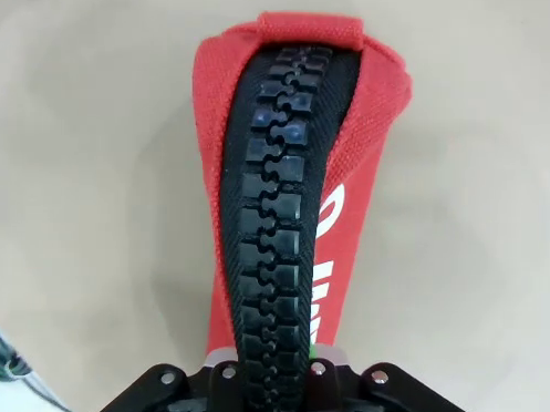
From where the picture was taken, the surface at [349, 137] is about 3.7 inches away.
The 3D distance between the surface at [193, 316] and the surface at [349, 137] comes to 6.1 inches.
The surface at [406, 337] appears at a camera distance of 8.5 inches.
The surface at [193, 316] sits 8.4 inches from the camera.
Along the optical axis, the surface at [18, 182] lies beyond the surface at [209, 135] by 4.1 inches.
